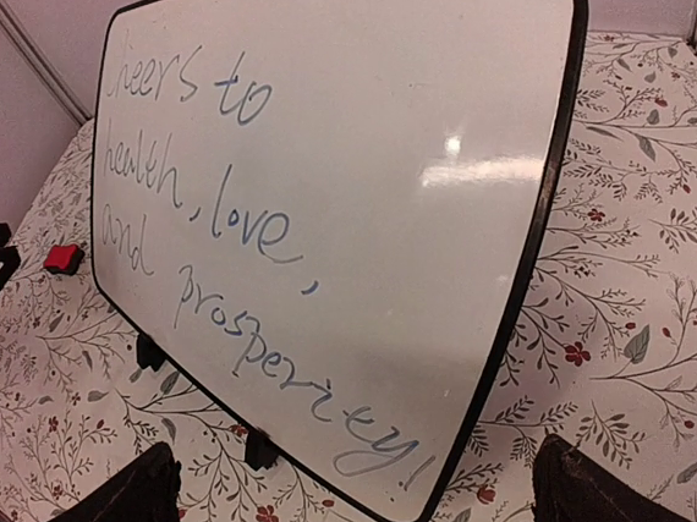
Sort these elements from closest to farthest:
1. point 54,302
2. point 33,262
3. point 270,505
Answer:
point 270,505 → point 54,302 → point 33,262

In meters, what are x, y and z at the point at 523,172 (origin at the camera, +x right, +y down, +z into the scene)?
(0.065, -0.032, 0.142)

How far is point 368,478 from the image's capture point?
0.701 feet

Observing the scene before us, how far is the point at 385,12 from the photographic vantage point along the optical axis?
161 millimetres

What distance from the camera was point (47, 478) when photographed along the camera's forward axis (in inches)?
12.49

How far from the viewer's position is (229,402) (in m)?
0.281

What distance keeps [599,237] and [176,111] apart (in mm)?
340

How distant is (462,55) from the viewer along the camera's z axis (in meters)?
0.146

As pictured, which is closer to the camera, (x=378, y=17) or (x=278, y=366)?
(x=378, y=17)

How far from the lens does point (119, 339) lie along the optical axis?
1.270 feet

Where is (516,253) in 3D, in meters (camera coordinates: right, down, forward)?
(0.064, -0.003, 0.149)

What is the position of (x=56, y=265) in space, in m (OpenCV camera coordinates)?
(-0.388, 0.008, 0.463)

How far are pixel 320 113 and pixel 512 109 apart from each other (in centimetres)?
9.1

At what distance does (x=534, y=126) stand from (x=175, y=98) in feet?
0.778

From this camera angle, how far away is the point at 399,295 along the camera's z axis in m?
0.183

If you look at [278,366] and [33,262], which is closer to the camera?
[278,366]

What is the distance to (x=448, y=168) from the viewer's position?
16.0cm

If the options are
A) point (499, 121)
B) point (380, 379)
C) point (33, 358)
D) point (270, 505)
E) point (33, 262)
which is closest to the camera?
point (499, 121)

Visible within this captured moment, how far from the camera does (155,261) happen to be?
1.015 ft

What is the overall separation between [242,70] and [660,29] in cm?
61.0

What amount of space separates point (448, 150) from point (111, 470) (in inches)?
14.93

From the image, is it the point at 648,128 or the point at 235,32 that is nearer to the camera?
the point at 235,32

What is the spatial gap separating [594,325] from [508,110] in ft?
0.667
